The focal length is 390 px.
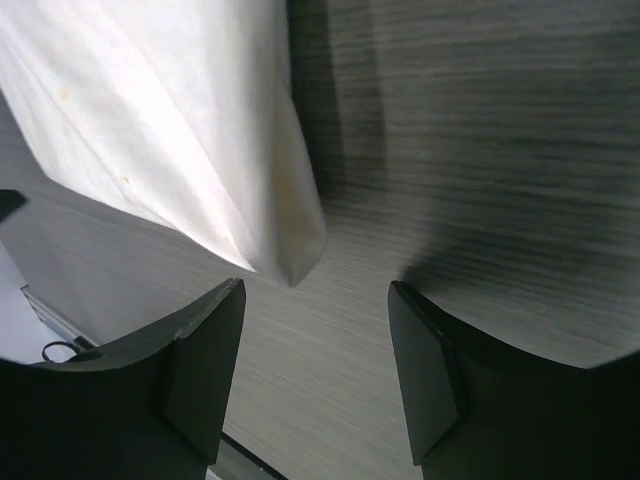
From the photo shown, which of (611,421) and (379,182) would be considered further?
(379,182)

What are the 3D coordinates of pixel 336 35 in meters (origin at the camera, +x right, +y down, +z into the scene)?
(0.004, -0.061, 0.116)

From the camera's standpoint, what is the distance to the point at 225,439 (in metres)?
0.399

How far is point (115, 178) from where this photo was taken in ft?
0.560

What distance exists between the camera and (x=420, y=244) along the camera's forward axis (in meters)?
0.136

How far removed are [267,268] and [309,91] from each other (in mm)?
61

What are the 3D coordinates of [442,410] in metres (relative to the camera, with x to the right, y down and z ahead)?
(0.025, 0.036, 0.082)

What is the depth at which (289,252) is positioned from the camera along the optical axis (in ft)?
0.445

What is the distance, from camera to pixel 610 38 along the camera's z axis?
0.267ft

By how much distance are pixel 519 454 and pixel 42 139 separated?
270mm

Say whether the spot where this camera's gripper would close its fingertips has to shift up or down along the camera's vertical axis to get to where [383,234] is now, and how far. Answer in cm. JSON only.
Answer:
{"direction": "up", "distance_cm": 2.0}

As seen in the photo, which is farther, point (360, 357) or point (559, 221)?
point (360, 357)

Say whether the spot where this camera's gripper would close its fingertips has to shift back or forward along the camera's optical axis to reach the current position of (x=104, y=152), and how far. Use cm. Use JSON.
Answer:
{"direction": "forward", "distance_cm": 2.0}

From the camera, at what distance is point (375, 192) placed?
0.447 ft

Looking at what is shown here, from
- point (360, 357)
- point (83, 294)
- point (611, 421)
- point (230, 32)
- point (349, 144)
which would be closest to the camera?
point (611, 421)

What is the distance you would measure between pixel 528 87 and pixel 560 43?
0.035 ft

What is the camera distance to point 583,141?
0.304 feet

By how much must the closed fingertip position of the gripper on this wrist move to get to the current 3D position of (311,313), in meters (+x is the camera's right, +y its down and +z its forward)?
(-0.002, 0.019, 0.045)

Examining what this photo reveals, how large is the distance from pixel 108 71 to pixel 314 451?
263 mm

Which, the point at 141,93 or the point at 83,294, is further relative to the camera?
the point at 83,294

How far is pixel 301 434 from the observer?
27.6 centimetres

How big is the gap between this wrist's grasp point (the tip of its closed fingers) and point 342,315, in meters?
0.038

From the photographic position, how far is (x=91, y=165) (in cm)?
19.8

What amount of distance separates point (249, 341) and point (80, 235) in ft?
0.695

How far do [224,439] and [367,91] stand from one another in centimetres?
39.4

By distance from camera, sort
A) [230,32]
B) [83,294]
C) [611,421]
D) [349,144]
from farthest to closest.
1. [83,294]
2. [349,144]
3. [230,32]
4. [611,421]

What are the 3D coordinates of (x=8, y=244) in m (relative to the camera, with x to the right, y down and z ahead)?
(-0.469, 0.007, 0.580)
